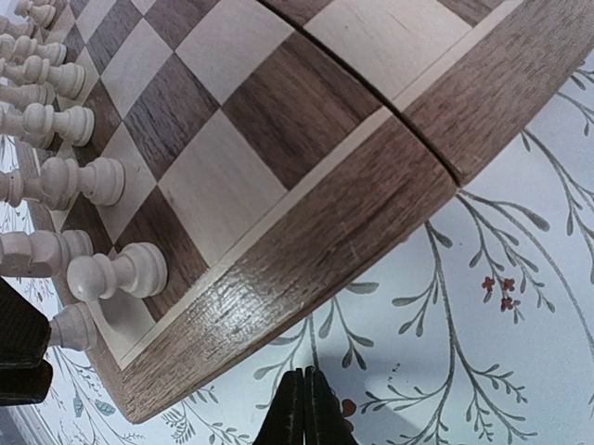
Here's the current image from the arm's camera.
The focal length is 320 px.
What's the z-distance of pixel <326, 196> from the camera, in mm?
Pixel <326, 196> sits about 69 millimeters away.
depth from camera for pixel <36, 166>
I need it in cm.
The depth is 12.0 centimeters.
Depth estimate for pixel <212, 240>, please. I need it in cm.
Around 7.9 centimeters.
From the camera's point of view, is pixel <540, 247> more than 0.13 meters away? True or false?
False
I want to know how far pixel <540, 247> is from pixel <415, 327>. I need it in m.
Looks like 0.045 meters.
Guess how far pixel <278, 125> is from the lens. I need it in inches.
2.9 inches from the camera.
